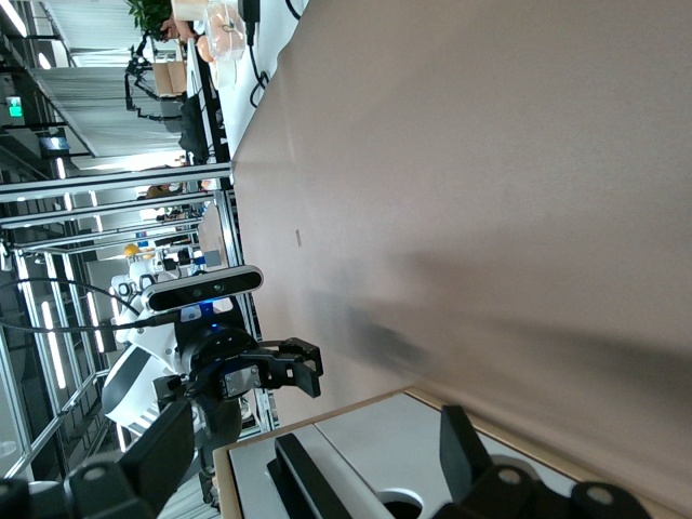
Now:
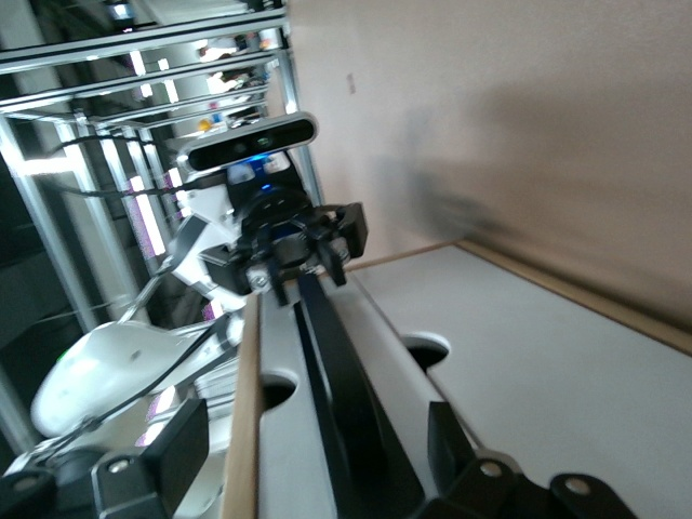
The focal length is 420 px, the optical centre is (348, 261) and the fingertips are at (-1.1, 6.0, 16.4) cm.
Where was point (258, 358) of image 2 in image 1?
[243, 518]
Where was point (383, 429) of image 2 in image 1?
out of view
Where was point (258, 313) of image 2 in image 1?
[233, 472]
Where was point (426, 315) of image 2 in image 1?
[394, 469]
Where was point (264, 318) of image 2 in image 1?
[239, 481]
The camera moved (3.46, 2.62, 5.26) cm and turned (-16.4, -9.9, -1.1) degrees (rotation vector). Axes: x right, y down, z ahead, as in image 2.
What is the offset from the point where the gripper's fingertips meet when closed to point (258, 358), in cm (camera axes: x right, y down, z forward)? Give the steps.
Match in image 1: (243, 518)
Lens distortion: small
Corrected for the turn = (243, 518) rotated by (16.4, 9.9, 1.1) degrees = (322, 369)
Shift in x = 322 - 258 = 64 px
Pixels from centre = 322 - 348 = -26 px
Depth = (focal length · move right - pixels from centre · move ahead) / shift = (420 · 3.46 - (-26) · 5.26) / 64 = (1453.2 - (-136.76)) / 64 = 1589.96 / 64 = 24.8 cm
Right of the camera = (x - centre x) · depth / focal length = (258 - 348) · 24.8 / 420 = -5.3 cm
Down from the camera = (y - centre y) · depth / focal length = (358 - 261) · 24.8 / 420 = 5.7 cm
Offset = (right, down, depth) - fingertips = (-5.3, 5.7, 24.8) - (-1.1, 6.0, 16.4) = (-4.2, -0.3, 8.4) cm
Would closing now pinch that exact spot? no
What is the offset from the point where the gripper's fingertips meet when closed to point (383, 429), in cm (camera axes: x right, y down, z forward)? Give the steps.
Match in image 1: out of view, so can't triangulate
Depth ≈ 15.4 cm
Right of the camera = (x - centre x) · depth / focal length = (383 - 348) · 15.4 / 420 = 1.3 cm
Down from the camera = (y - centre y) · depth / focal length = (429 - 261) · 15.4 / 420 = 6.2 cm
Offset = (right, down, depth) - fingertips = (1.3, 6.2, 15.4) - (-1.1, 6.0, 16.4) = (2.4, 0.2, -1.0) cm
Would closing now pinch that exact spot? maybe
